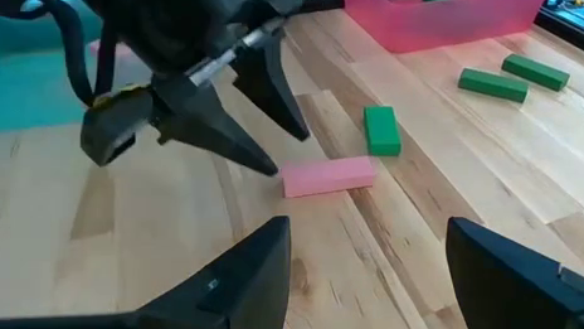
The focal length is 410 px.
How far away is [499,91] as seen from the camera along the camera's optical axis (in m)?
0.431

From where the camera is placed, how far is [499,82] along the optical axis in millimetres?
432

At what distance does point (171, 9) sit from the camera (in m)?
0.249

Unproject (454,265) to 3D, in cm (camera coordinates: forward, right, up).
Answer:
(9.6, 4.0, -2.5)

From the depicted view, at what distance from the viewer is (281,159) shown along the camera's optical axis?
37.7 cm

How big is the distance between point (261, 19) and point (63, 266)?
223mm

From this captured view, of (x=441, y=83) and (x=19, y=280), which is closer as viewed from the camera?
(x=19, y=280)

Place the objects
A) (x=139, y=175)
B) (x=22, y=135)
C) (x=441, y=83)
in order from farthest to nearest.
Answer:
1. (x=441, y=83)
2. (x=22, y=135)
3. (x=139, y=175)

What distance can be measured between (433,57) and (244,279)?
1.656ft

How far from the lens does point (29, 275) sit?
0.302 meters

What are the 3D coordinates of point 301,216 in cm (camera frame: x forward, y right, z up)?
(32.4, 0.8, -4.1)

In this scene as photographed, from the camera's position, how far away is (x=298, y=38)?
567 mm

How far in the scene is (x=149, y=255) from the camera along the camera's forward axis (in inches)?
12.08

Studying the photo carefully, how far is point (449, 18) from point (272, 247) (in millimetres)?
509

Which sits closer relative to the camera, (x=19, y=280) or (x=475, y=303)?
(x=475, y=303)

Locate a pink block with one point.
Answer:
[329,175]

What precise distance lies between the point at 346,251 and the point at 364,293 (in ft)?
0.117

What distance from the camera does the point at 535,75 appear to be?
45.1cm
